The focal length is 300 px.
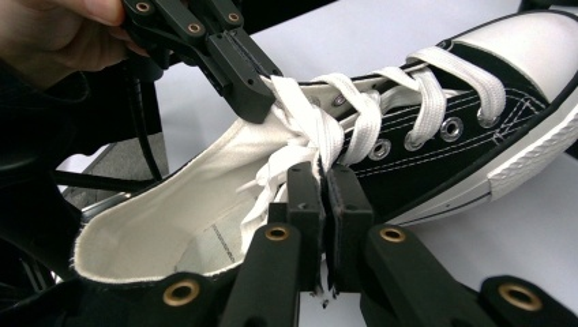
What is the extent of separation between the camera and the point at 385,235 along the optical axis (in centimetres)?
6.9

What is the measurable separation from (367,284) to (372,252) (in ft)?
0.037

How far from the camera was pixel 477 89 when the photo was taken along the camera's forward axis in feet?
0.351

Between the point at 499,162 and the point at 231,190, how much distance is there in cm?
12.1

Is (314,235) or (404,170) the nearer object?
(314,235)

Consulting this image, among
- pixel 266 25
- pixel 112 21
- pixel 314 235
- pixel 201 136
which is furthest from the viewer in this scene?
pixel 266 25

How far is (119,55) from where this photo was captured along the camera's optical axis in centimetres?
21.3

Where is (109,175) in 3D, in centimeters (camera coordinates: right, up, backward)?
(-81.6, -5.4, -134.6)

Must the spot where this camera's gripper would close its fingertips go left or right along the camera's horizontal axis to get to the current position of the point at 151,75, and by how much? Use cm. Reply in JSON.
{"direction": "left", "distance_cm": 11.5}

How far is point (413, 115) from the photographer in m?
0.119

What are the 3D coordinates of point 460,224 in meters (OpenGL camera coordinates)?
(0.107, -0.038, -0.184)

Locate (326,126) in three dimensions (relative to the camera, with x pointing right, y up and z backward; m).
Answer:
(0.014, 0.013, -0.106)

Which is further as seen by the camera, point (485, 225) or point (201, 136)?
point (201, 136)

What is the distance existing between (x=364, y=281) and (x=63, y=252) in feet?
1.494

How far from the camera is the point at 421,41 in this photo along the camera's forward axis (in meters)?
0.317

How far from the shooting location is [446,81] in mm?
118

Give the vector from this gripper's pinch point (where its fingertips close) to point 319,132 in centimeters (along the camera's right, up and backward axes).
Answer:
(0.2, 1.7, 0.6)

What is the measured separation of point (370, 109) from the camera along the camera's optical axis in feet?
0.367

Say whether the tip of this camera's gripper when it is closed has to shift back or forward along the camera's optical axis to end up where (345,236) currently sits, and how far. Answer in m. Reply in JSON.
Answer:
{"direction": "back", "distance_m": 0.038}

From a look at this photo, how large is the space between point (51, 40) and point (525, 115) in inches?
10.13

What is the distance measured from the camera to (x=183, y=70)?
0.408 metres

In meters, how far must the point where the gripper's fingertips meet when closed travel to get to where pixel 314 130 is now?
0.019

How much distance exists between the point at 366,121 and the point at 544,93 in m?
0.065

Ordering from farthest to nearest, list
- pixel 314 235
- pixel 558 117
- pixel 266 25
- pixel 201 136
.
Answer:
pixel 266 25 → pixel 201 136 → pixel 558 117 → pixel 314 235

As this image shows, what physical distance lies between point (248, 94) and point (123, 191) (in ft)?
4.231

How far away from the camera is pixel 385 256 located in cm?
6.2

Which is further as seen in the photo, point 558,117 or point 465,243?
point 465,243
